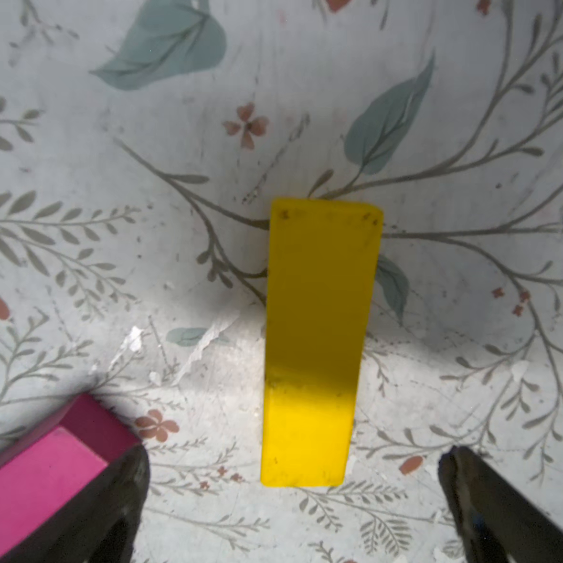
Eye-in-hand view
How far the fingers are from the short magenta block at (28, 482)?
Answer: 90 millimetres
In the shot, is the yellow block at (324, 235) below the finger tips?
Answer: no
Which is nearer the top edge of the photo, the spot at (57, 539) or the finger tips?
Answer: the finger tips
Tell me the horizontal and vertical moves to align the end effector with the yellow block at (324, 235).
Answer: right: 5 millimetres, then up: 60 millimetres
